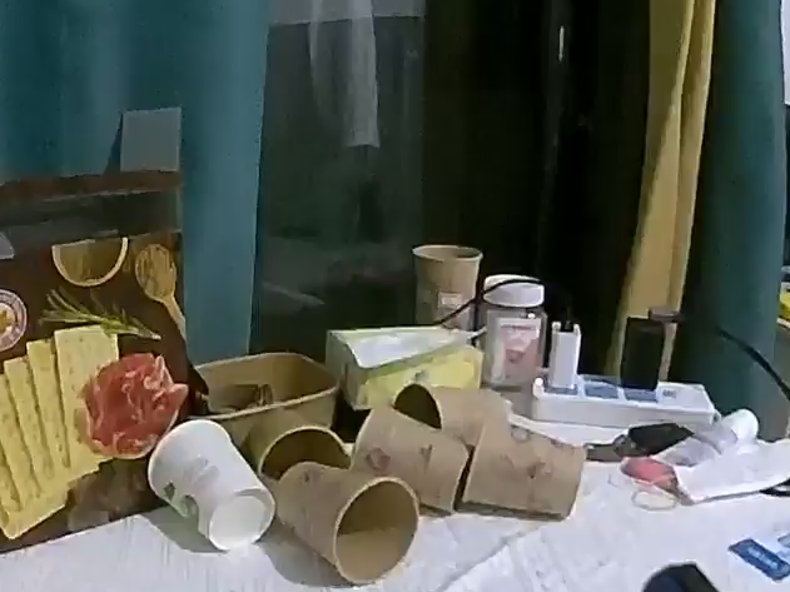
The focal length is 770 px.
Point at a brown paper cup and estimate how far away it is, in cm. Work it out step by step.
Pixel: (358, 518)
Edges: (298, 464), (403, 556)
Size in pixels = √((403 - 298)² + (556 - 464)²) = 140 px
Actual size ≈ 9.9 cm
Distance from the camera = focal length × actual size / size in pixels = 770 × 9.9 / 140 = 54.5 cm
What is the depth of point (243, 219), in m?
0.685
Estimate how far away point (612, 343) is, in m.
1.170
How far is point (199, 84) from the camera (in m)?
0.611
